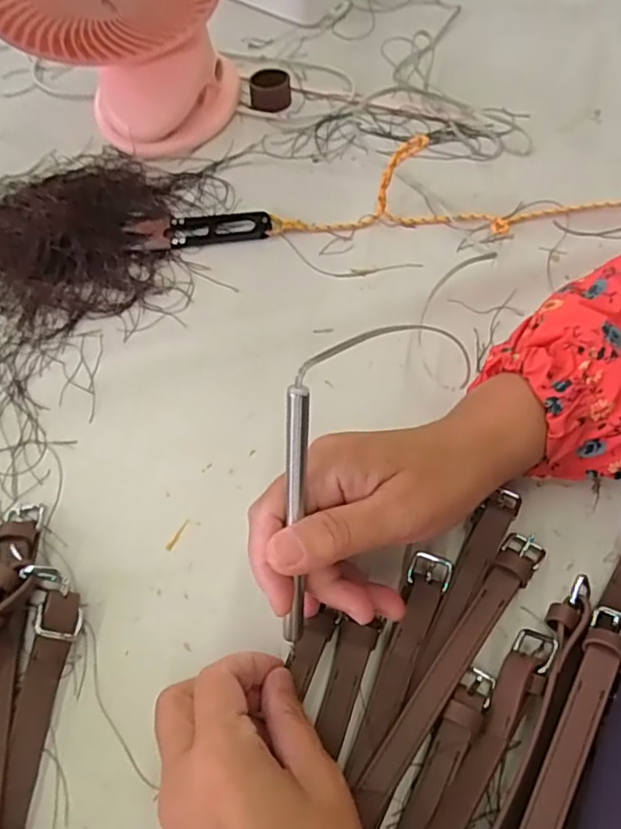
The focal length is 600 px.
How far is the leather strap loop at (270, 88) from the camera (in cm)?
44.8
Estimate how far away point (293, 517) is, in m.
0.261
